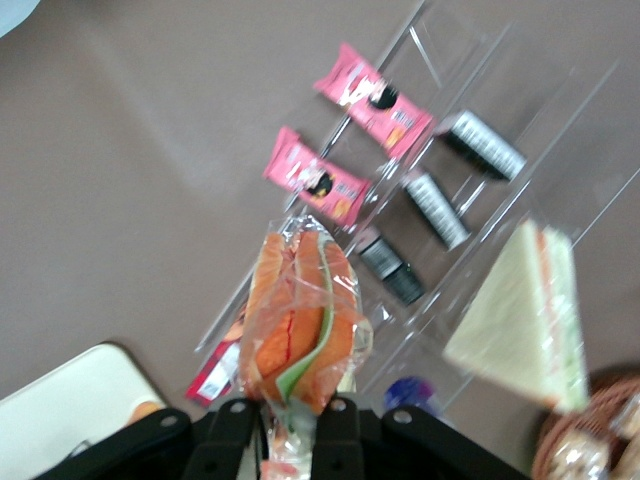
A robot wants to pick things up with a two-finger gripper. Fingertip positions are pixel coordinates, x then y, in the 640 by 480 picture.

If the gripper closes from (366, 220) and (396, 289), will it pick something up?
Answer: No

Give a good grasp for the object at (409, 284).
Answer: [[367, 279], [409, 246]]

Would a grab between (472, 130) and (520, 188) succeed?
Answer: No

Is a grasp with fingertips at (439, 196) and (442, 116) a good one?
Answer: No

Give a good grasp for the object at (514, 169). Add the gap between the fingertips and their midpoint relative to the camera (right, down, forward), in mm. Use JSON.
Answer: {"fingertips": [[455, 170], [492, 123]], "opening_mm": 53, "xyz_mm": [140, -88, 360]}

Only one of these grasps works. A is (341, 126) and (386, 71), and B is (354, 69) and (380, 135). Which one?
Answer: A

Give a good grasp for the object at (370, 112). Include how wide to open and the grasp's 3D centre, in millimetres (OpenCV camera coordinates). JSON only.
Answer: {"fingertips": [[352, 132], [392, 80]], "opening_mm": 70, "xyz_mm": [53, -148, 427]}

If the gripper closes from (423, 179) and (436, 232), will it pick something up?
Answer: No

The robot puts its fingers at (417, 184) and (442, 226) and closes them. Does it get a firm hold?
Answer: No

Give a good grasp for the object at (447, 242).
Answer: [[407, 223], [452, 188]]

